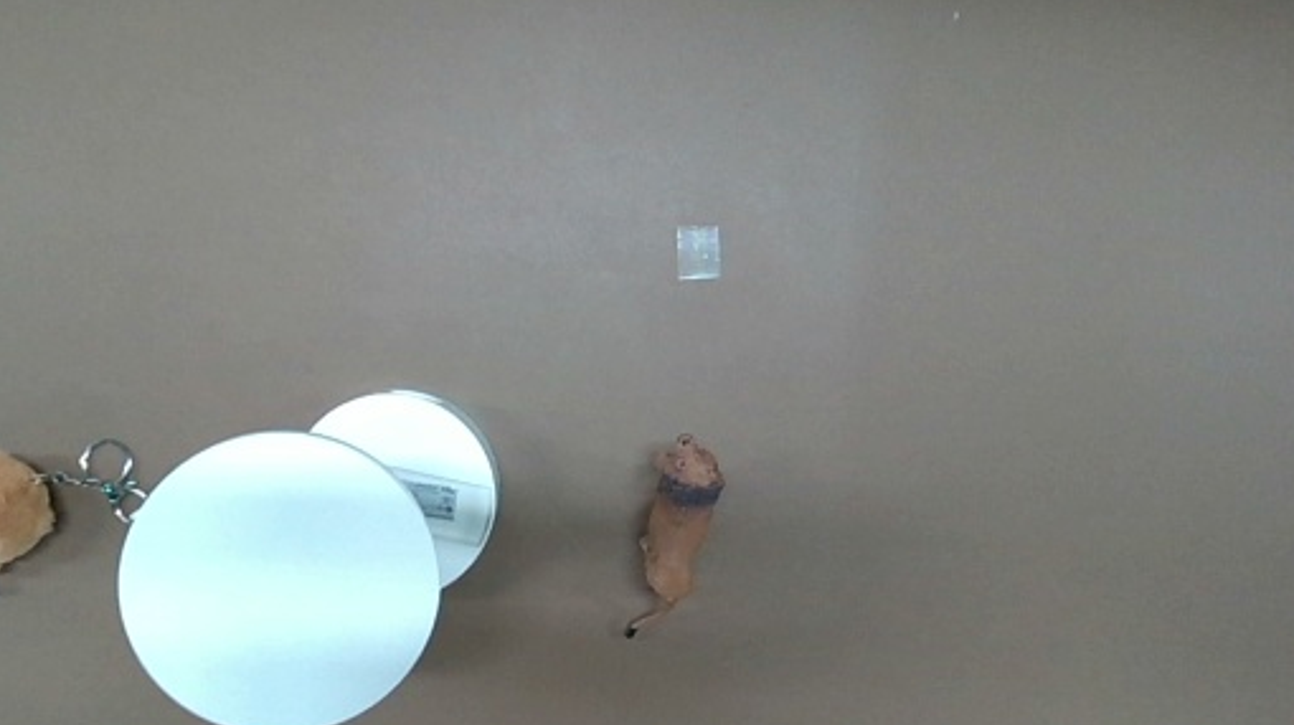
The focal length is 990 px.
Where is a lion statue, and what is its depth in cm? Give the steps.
Location: (678, 526)
Endpoints: (639, 532), (704, 545)
Size in the image = √((704 − 639)² + (545 − 532)²) = 66 px
Actual size ≈ 3.6 cm
Distance = focal length × actual size / size in the image = 990 × 3.6 / 66 = 54.0 cm
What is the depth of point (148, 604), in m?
0.359
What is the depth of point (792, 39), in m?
0.550
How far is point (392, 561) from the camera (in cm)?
36.8
